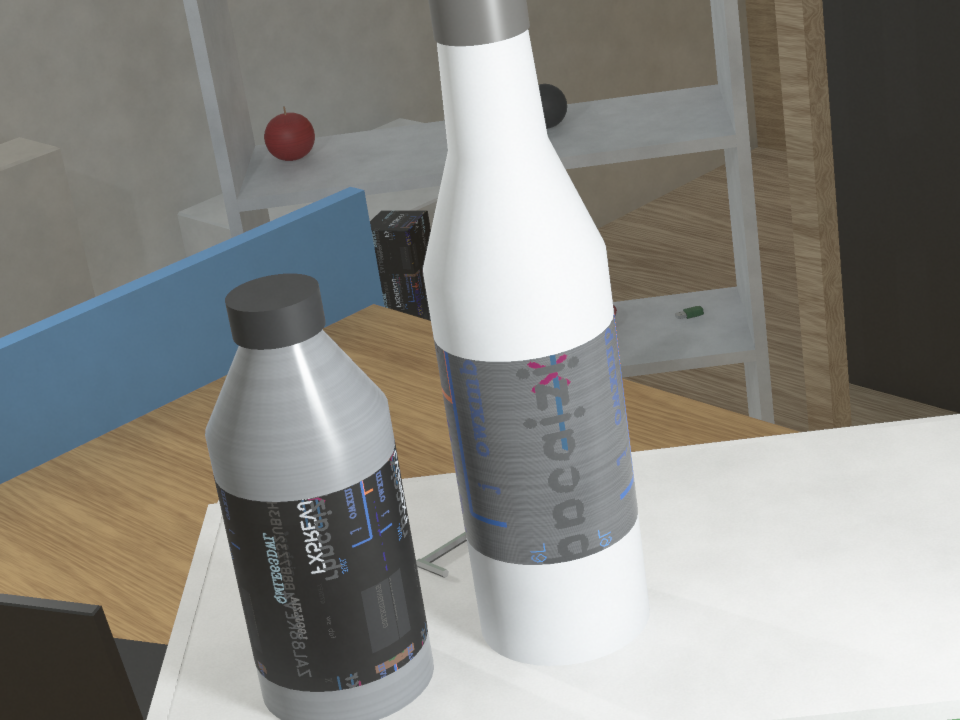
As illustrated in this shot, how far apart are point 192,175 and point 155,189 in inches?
3.31

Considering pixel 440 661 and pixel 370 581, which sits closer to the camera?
pixel 370 581

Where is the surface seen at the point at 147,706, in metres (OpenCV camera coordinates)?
(-0.211, 0.219, 1.267)

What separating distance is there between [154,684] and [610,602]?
2.217 feet

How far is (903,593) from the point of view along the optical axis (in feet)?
2.268

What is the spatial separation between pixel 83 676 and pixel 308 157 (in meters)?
1.549

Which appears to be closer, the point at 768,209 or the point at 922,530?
the point at 922,530

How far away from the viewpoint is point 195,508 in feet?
5.020

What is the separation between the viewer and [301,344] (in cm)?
62.8

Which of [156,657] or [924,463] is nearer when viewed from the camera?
[924,463]

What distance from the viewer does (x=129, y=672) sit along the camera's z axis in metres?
1.306

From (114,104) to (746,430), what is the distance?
222.6cm

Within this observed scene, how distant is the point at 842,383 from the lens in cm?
322.2

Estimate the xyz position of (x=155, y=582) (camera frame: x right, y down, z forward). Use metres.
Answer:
(-0.233, 0.160, 1.434)

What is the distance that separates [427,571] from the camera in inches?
29.53

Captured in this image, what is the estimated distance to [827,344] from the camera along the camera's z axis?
317.0 centimetres

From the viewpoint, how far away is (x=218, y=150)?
2347mm
